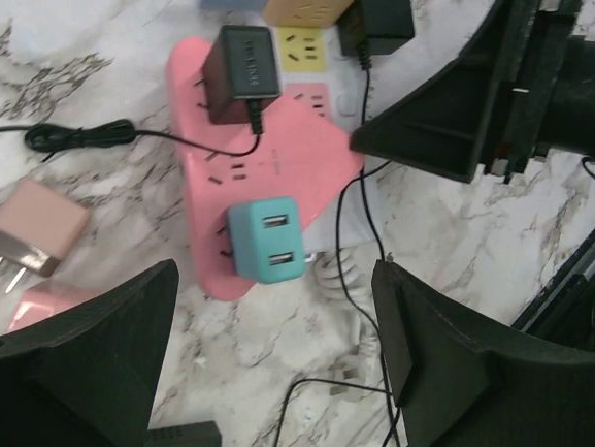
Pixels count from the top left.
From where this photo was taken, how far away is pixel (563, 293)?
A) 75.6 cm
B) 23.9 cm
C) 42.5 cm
C) 42.5 cm

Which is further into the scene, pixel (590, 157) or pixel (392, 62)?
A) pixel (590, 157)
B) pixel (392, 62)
B) pixel (392, 62)

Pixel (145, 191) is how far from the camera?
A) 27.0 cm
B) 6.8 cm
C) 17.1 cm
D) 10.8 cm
A) 27.0 cm

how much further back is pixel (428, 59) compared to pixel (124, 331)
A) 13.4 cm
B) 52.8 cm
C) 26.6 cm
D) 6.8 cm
C) 26.6 cm

